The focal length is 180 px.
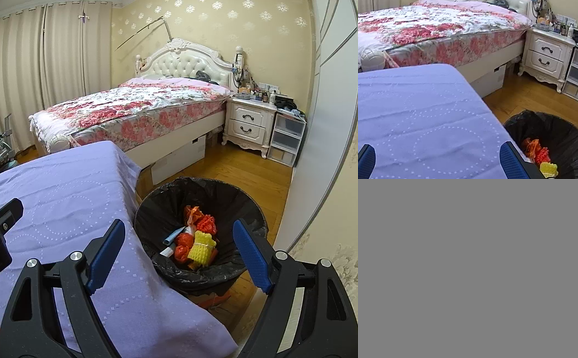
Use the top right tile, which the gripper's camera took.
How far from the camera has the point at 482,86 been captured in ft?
4.72

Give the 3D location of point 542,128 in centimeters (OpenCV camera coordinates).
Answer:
(21.3, 10.5, 46.3)

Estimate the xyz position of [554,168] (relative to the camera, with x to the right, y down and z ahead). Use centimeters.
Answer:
(20.8, 17.4, 34.6)

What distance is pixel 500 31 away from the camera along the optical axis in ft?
4.24

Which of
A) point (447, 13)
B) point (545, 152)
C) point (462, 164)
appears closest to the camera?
point (462, 164)

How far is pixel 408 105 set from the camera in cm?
31.5

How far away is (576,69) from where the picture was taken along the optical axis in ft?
5.26

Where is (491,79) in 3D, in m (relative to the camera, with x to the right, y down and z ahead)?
(0.207, -0.083, 1.516)

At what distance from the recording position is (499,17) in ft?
4.90

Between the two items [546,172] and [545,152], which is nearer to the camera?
[546,172]

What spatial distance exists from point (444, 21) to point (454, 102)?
915 mm

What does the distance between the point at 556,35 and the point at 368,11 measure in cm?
283.2

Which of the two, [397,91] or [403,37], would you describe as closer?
[397,91]

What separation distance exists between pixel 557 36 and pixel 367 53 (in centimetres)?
172.4

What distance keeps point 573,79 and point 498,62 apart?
2.924 feet

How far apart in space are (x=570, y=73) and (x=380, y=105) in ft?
6.11

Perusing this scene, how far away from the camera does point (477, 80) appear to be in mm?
1344

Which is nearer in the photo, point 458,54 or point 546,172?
point 546,172

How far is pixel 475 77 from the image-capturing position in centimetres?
127.1

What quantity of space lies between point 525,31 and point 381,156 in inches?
71.97

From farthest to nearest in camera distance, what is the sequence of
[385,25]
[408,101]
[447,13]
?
[447,13] → [385,25] → [408,101]

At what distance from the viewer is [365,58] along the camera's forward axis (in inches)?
20.79

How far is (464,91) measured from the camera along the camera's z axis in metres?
0.38
